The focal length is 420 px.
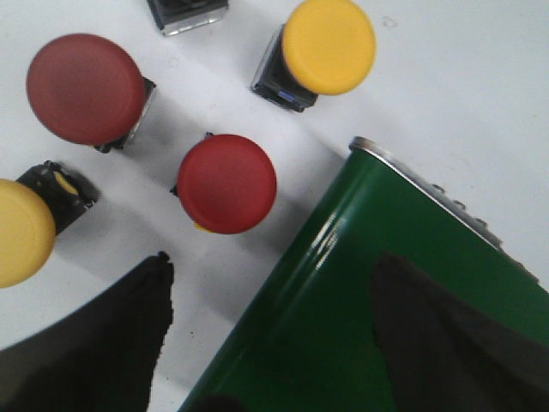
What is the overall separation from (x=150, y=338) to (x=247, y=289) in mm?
145

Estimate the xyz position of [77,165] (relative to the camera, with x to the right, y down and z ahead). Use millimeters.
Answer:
(-101, -11, 218)

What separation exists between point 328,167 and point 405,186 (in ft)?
0.23

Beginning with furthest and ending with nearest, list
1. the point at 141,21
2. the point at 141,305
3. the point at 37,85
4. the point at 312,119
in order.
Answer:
the point at 312,119, the point at 141,21, the point at 37,85, the point at 141,305

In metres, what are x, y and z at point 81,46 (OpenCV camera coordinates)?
(-0.066, -0.048, 0.145)

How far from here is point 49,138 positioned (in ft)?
0.70

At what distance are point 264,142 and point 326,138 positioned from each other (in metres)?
0.04

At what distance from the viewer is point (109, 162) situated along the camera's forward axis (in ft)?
0.72

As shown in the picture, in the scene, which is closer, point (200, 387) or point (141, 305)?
point (141, 305)

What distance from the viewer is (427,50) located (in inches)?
10.06

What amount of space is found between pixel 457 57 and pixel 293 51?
0.478 ft

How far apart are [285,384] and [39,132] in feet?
0.55

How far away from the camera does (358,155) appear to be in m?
0.18

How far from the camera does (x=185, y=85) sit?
0.741ft

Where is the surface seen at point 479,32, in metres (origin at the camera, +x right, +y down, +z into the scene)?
(0.127, -0.096, 0.262)

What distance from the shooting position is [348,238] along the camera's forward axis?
0.593 ft

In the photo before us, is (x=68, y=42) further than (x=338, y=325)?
No

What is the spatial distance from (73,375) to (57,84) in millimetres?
108

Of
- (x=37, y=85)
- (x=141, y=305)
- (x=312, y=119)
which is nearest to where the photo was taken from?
(x=141, y=305)

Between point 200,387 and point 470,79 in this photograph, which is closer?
point 200,387

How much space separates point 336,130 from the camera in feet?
0.81

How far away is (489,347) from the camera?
71mm

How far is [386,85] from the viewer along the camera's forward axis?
0.826ft
